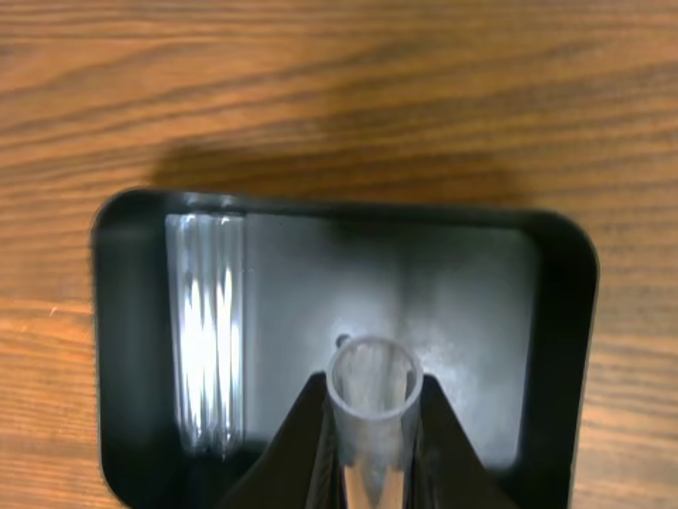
Q1. Based on this photo, what's the distance between the black tray @ (567, 352) and the stored tube @ (206, 340)?
[a] 8.9 centimeters
[b] 15.8 centimeters
A1. [b] 15.8 centimeters

Q2. Based on this photo, what's the distance between the spot at pixel (454, 424) and the spot at pixel (253, 72)?
[a] 26.5 centimeters
[b] 38.6 centimeters
[c] 18.2 centimeters
[d] 56.2 centimeters
A2. [c] 18.2 centimeters

Q3. Based on this photo, what's the distance between the spot at pixel (641, 250) and the spot at pixel (45, 431)?
[a] 15.5 centimeters
[b] 30.3 centimeters
A3. [b] 30.3 centimeters

Q4. Based on this photo, what's the distance between the spot at pixel (185, 419) and the spot at pixel (109, 151)?
[a] 23.7 centimeters
[b] 13.3 centimeters
A4. [b] 13.3 centimeters

Q5. Is the stored tube @ (206, 340) nearer than 10 centimeters to the camera or not?
[a] No
[b] Yes
A5. [a] No

